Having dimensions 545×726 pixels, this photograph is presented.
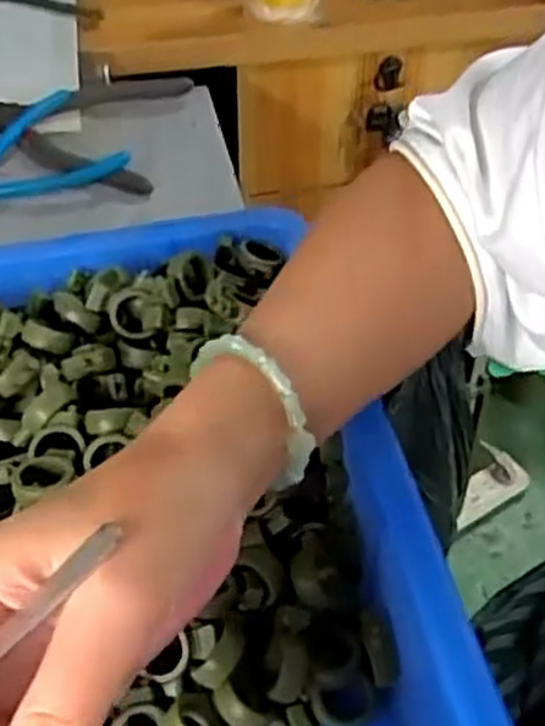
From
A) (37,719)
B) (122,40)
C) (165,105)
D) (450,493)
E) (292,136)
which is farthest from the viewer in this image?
(450,493)

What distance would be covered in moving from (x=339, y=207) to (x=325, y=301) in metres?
0.055

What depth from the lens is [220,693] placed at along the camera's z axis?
0.357 meters

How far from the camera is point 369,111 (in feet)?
2.857

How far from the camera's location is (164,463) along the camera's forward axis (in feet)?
0.900

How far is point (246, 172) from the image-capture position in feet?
3.041

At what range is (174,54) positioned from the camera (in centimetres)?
80.4

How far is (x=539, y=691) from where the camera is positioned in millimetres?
465

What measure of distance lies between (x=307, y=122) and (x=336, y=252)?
0.584 meters

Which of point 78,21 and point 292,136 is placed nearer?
point 78,21

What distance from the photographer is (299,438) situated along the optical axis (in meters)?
0.318

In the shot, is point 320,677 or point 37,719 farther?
point 320,677

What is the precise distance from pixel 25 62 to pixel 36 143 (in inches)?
6.79

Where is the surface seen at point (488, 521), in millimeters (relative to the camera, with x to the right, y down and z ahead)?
(326, 239, 1342)

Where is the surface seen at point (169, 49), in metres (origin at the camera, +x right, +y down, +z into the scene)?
(-0.092, -0.280, 0.802)

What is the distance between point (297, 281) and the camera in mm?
348

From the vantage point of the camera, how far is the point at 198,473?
0.283m

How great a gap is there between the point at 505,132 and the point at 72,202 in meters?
0.372

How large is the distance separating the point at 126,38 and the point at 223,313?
0.480 metres

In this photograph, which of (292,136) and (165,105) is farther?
(292,136)

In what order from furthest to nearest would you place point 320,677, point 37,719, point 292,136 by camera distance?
point 292,136
point 320,677
point 37,719

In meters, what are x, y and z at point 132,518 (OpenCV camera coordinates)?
(-0.039, 0.043, 0.246)

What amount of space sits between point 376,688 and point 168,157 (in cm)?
49.1
